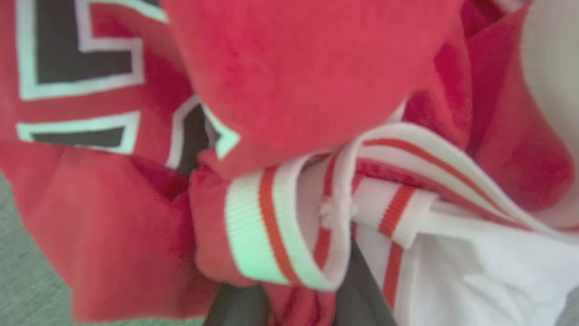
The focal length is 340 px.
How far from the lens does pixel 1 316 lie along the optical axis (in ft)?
0.332

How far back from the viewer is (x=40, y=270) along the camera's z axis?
101 millimetres

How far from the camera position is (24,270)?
0.101 metres

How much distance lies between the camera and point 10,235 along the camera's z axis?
0.329 ft

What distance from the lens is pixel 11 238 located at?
100 millimetres

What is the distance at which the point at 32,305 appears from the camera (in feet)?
0.332
